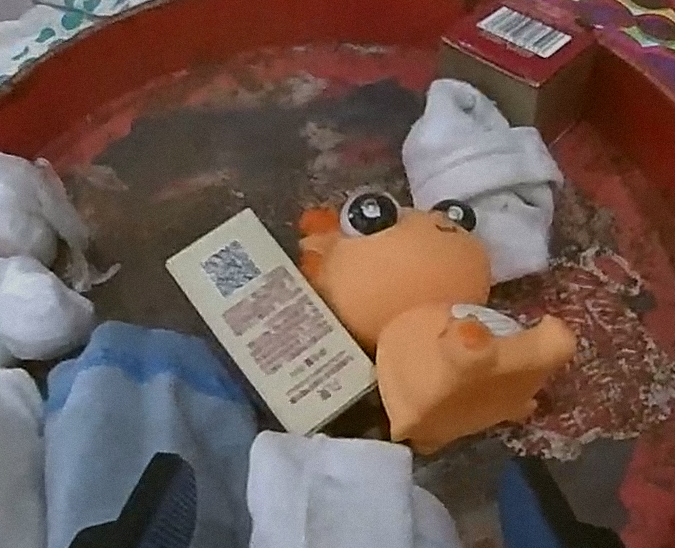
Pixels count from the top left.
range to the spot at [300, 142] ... 257 millimeters
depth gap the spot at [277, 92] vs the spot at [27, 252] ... 74 millimeters
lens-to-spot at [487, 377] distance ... 146 millimeters
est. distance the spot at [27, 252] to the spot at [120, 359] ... 62 millimeters
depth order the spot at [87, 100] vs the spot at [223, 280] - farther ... the spot at [87, 100]
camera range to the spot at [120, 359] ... 173 millimeters
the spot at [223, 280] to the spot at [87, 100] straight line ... 156 millimeters
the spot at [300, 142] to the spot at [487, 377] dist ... 144 millimeters
